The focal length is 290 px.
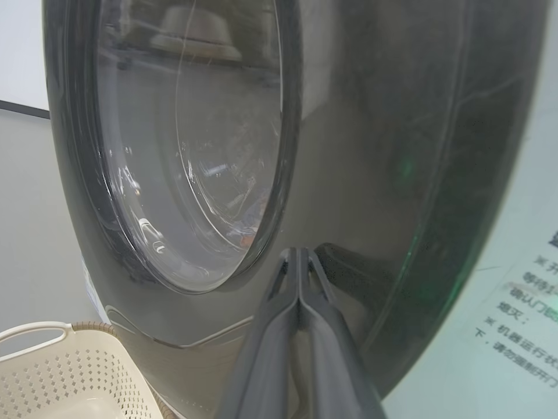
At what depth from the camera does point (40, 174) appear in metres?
0.894

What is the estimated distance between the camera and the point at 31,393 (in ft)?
1.208

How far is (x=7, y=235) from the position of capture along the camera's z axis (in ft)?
2.145

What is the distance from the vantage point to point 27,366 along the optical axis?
35.5 cm

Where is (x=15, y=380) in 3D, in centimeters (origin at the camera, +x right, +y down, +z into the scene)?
(-33.3, 21.6, 35.1)

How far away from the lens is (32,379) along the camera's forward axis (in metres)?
0.363

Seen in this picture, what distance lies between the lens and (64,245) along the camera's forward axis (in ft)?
2.211

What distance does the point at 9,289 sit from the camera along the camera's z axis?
54.3 cm

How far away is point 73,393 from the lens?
38.3cm

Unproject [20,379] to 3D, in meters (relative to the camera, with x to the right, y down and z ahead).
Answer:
(-0.328, 0.215, 0.354)

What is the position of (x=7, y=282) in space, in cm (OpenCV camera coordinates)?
(-53.4, 14.4, 55.4)

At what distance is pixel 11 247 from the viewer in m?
0.629
